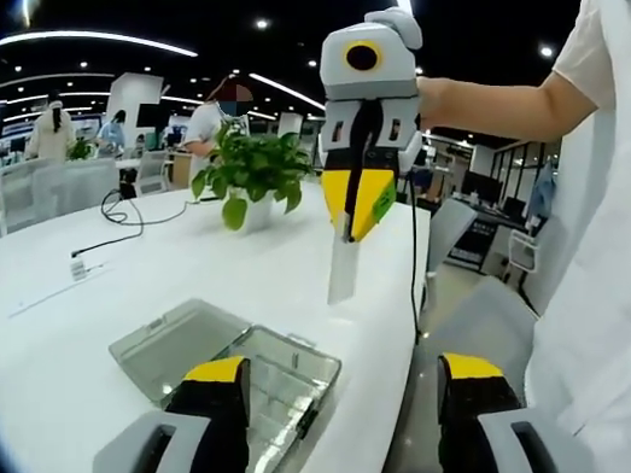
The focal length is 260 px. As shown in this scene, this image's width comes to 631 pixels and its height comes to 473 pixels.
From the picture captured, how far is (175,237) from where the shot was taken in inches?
24.45

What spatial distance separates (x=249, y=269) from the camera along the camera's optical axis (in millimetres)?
521

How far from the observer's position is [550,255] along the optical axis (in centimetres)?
162.3

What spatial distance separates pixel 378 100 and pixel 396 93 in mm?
17

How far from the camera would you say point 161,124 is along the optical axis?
3.15 metres

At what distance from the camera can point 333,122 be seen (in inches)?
7.63

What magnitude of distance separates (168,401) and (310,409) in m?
0.14

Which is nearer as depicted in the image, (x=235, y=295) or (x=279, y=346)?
(x=279, y=346)

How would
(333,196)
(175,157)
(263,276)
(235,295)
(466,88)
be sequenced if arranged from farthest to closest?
(175,157) → (263,276) → (235,295) → (466,88) → (333,196)

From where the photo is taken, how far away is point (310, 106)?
211.63 inches

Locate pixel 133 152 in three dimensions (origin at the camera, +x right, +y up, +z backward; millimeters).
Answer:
(-2758, 1267, -2941)

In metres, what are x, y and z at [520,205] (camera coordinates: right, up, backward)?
(2.665, 0.445, -2.525)

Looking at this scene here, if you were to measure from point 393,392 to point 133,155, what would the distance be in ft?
13.63

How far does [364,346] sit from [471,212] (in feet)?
3.16

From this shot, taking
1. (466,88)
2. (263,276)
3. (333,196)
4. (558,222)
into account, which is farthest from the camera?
(558,222)

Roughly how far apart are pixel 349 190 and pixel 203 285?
0.38 m

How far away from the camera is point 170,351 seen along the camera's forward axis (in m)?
0.24

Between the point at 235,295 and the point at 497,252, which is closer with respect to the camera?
the point at 235,295

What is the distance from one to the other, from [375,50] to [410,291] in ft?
1.59

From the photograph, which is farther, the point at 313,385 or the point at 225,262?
the point at 225,262

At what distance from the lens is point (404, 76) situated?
0.529 feet

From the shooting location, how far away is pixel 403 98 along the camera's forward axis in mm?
179

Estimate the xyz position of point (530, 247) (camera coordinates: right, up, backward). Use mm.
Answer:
(1915, -80, -1683)
